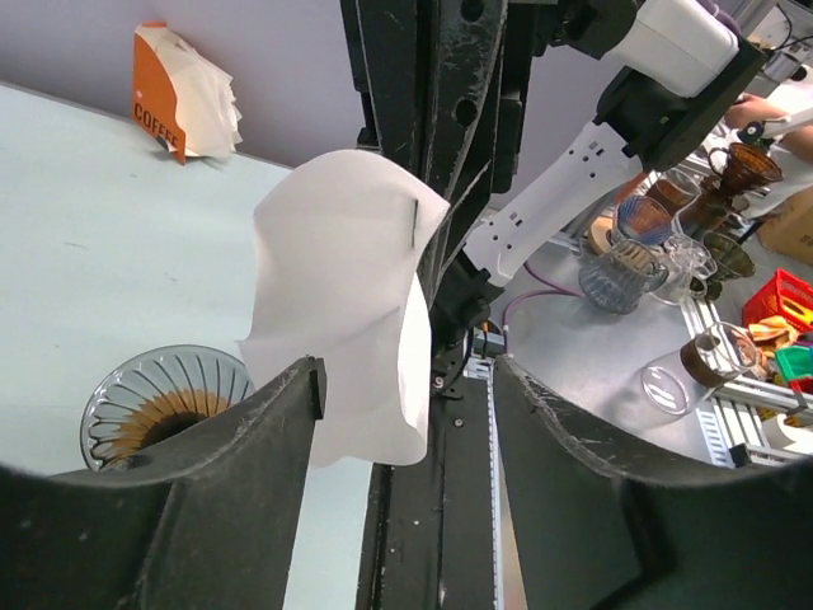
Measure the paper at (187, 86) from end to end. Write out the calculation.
True size: about 15.7 cm
Opposite edges: (187, 43), (187, 155)
Size in pixels = 155 - 43 = 112 px
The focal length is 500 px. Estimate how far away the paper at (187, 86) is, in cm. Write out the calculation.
Depth = focal length * true size / size in pixels = 500 * 15.7 / 112 = 70.1 cm
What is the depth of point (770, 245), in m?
2.869
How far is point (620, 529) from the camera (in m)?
0.060
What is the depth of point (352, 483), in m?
0.527
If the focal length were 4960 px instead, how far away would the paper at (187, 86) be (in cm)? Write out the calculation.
Depth = focal length * true size / size in pixels = 4960 * 15.7 / 112 = 695.3 cm
